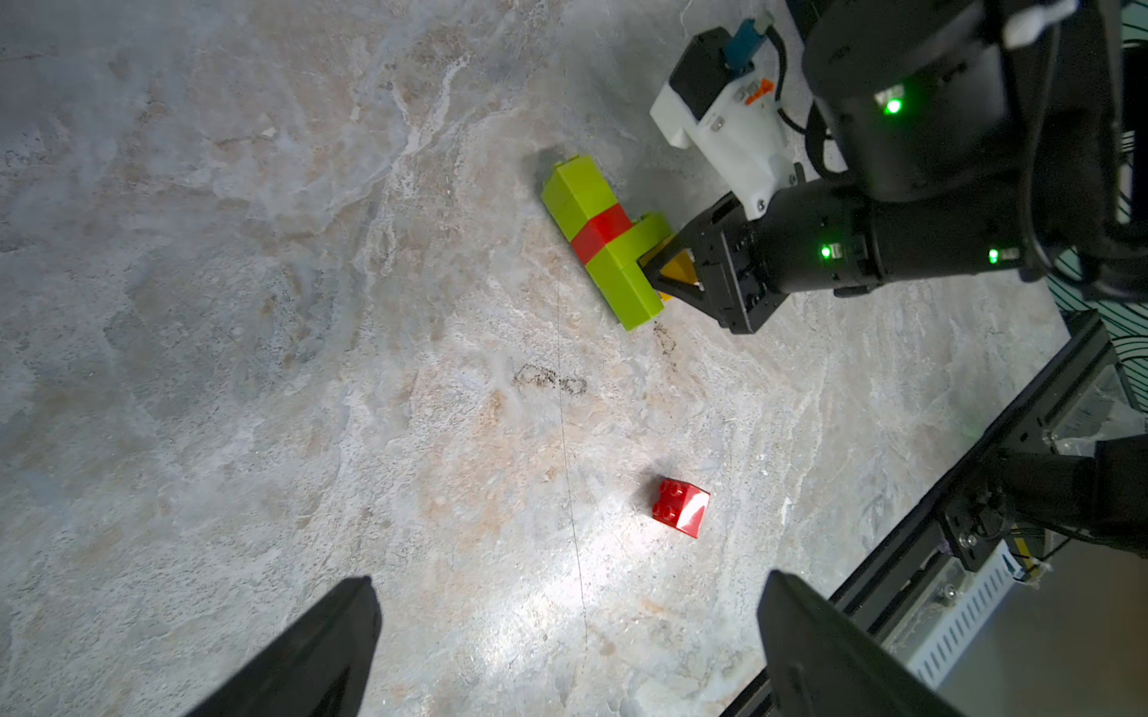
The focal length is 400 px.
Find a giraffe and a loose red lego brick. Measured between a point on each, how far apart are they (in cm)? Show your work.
Giraffe: pixel (605, 239), depth ≈ 28.6 cm
Loose red lego brick: pixel (679, 506), depth ≈ 28.5 cm
Difference in the image plane ≈ 18.4 cm
Depth difference = 28.6 − 28.5 = 0.1 cm
Straight-line distance = √(difference in the image plane² + depth difference²) = √(18.4² + 0.1²) = 18.4 cm
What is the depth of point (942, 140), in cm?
14.4
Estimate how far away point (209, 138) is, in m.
0.25
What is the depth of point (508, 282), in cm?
29.5
